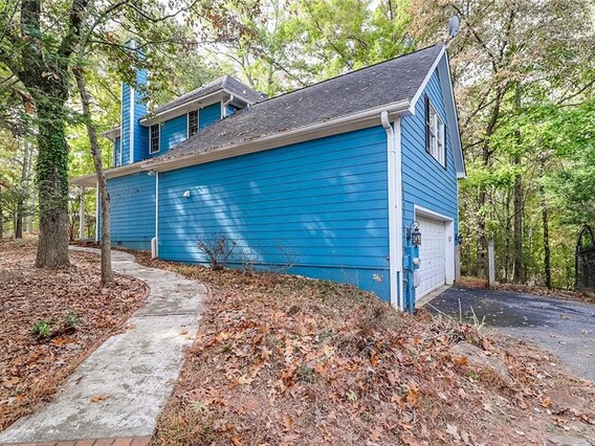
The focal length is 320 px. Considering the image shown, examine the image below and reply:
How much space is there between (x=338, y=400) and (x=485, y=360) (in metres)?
2.18

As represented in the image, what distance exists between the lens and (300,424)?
2.43 m

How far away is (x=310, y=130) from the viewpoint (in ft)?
21.8

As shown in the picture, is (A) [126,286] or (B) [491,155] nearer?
(A) [126,286]

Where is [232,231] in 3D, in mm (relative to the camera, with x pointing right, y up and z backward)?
(-1674, -225, -8216)

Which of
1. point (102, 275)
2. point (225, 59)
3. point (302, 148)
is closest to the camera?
point (102, 275)

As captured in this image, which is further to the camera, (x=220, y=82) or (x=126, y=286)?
(x=220, y=82)

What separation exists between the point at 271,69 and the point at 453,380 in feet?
61.6

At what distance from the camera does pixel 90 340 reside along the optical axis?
369 centimetres

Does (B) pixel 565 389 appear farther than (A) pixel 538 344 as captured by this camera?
No

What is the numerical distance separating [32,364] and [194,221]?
19.9 ft

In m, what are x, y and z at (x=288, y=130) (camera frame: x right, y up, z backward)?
(-0.20, 1.97, -6.90)

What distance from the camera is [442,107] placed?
9.81m

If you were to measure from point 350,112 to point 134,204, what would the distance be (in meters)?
9.82

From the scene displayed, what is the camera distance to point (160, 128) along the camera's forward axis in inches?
542

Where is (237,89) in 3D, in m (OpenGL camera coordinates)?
(-2.31, 5.10, -12.35)

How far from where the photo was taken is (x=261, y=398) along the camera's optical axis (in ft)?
8.58

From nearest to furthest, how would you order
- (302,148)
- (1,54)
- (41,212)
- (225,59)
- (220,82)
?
(1,54)
(41,212)
(302,148)
(220,82)
(225,59)

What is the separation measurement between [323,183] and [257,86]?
1502 centimetres

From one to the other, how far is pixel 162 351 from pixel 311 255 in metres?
4.02

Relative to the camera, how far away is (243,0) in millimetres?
7138

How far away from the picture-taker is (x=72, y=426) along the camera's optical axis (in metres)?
2.19

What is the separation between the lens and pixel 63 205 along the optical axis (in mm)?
6448
